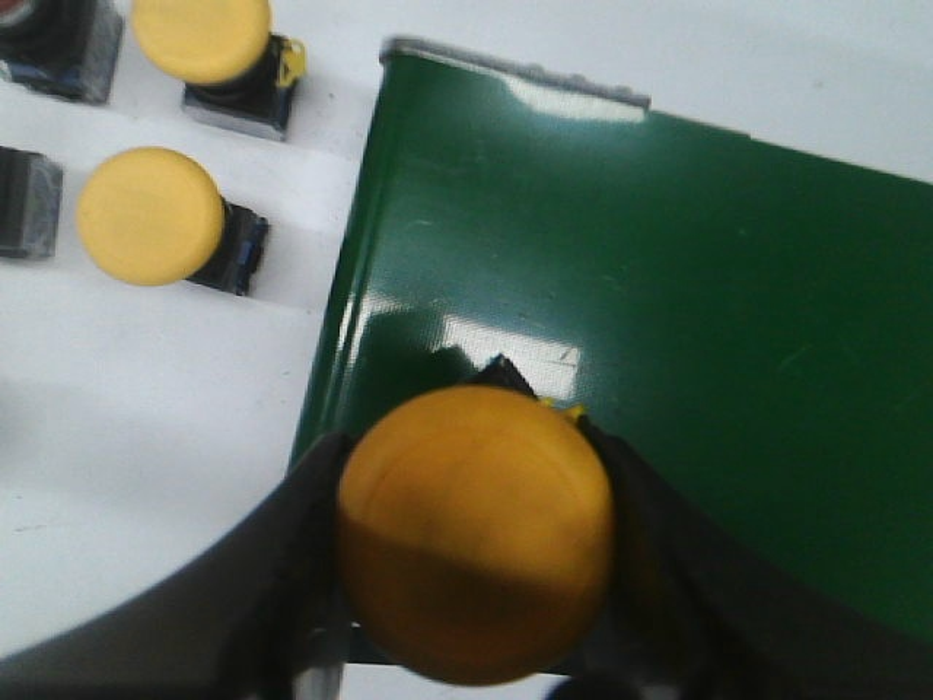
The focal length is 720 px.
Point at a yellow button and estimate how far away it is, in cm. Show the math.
Position in the image: (150, 207)
Edges: (150, 148), (150, 285)
Apparent size = 285 − 148 = 137 px
True size ≈ 3.7 cm
Distance from the camera = focal length × true size ÷ apparent size = 720 × 3.7 ÷ 137 = 19.4 cm
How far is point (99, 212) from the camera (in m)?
0.193
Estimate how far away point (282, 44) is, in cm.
23.6
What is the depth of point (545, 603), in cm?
9.0
